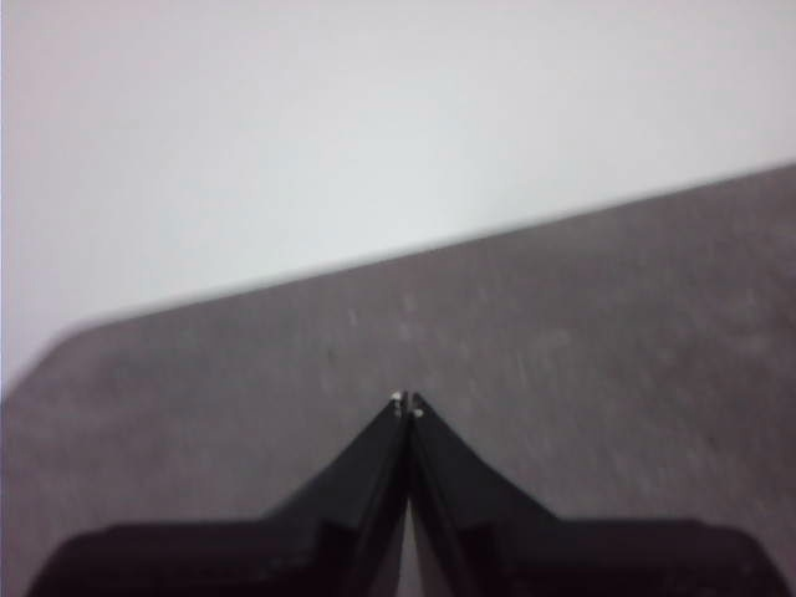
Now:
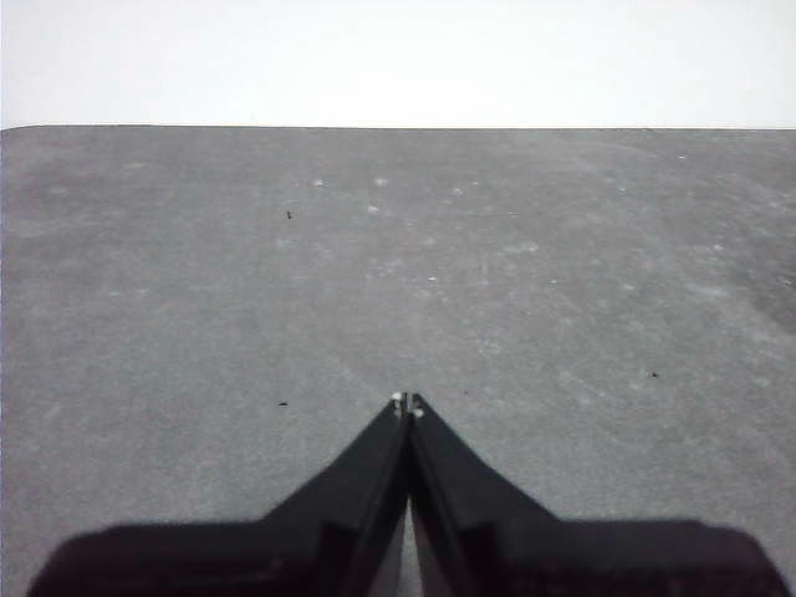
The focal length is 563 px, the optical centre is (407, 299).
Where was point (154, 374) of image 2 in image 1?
hidden
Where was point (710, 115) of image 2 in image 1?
[715, 169]
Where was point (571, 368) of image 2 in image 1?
[629, 460]
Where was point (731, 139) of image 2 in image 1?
[743, 188]
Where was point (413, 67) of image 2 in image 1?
[423, 197]
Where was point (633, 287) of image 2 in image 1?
[675, 362]
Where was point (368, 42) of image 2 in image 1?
[378, 186]
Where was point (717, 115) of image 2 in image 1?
[721, 168]
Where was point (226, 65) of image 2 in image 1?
[260, 235]
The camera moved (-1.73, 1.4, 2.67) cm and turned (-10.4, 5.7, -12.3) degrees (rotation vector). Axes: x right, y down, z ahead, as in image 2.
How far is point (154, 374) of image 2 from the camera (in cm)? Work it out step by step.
Same point in image 1: hidden, so can't triangulate
Depth ≈ 32.1 cm
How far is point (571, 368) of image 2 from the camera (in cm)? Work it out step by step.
Same point in image 1: (629, 460)
Lens distortion: small
Without the rotation = (629, 460) rotated by (10.4, -5.7, 12.3) degrees = (534, 386)
Shift in x = 534 − 571 = -37 px
Pixels from centre = 534 − 407 = 127 px
Depth = (focal length × move right − pixels from centre × move ahead) ÷ shift = (563 × (-1.73) − 127 × 2.67) ÷ (-37) = (-973.99 − 339.09) ÷ (-37) = -1313.08 ÷ (-37) = 35.5 cm
